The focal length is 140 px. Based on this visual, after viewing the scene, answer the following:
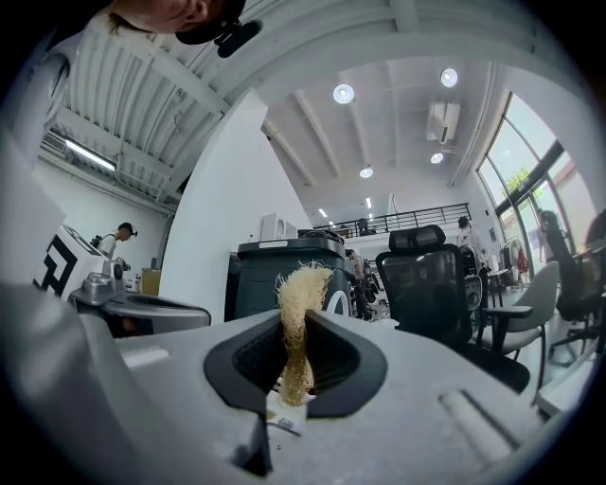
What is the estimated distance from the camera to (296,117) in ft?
12.43

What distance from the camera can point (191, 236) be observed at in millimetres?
474

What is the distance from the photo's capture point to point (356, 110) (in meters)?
3.20

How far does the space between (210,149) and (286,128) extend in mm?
4838

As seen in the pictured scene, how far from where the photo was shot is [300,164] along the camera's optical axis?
18.227 feet

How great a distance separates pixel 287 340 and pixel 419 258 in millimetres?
937

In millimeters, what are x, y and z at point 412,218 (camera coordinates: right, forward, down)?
(4412, 4808, -799)

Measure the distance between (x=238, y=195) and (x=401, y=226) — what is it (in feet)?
19.91

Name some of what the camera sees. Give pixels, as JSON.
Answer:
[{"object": "loofah", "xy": [301, 283]}]

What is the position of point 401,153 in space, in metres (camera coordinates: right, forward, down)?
(3.732, 4.240, -3.160)

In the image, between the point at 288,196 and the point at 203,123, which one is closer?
the point at 203,123

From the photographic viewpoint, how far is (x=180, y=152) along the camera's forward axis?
162.2cm

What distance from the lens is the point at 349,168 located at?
5.63m

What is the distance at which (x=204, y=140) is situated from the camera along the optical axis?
132.5 centimetres

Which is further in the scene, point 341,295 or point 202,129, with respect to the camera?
point 202,129

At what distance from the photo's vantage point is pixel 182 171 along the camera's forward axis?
176.9 cm

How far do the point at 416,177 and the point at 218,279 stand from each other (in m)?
7.07

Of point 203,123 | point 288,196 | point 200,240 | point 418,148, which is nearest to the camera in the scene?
point 200,240
